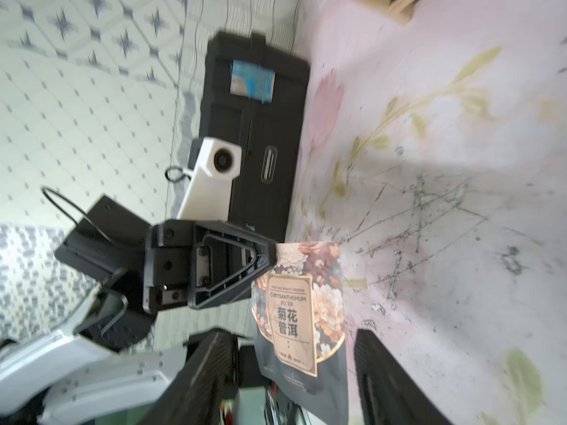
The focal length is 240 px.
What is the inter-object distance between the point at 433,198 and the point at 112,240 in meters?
0.279

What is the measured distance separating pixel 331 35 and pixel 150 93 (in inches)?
16.45

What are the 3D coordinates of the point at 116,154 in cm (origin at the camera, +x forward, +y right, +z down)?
(55.4, -38.5, -12.5)

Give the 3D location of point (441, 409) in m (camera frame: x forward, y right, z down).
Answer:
(0.147, 0.097, 0.113)

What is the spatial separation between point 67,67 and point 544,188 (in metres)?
0.739

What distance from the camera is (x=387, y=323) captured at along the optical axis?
196 millimetres

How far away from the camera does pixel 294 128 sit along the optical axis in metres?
0.436

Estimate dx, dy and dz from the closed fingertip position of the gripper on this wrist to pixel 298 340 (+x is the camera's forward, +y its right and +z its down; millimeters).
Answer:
(46, 7, 22)

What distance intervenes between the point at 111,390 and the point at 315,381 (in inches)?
14.58

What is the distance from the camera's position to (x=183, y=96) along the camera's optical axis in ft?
1.845

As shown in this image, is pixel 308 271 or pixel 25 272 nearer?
pixel 308 271

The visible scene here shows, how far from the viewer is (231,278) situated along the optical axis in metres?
0.175

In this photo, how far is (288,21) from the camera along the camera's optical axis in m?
0.591

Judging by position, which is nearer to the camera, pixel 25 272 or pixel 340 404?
pixel 340 404

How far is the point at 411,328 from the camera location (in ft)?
0.567

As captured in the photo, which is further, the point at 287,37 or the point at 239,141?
the point at 287,37

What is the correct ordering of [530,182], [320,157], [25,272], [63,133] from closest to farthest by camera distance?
1. [530,182]
2. [320,157]
3. [63,133]
4. [25,272]

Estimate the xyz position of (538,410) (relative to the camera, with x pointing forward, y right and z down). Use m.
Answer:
(0.106, 0.114, 0.083)

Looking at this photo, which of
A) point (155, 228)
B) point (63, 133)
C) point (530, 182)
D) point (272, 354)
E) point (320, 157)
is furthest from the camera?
point (63, 133)

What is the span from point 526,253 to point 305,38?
1.675ft

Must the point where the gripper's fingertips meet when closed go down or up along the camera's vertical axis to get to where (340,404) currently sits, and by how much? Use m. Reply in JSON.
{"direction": "down", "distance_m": 0.041}

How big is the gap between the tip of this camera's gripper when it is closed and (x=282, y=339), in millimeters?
61

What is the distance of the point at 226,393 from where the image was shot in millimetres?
380

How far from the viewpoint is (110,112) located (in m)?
0.531

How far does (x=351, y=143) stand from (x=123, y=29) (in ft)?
1.841

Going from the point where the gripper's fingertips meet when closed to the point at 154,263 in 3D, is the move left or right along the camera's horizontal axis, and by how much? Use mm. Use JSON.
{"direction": "left", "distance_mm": 100}

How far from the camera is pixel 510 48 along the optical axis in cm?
12.8
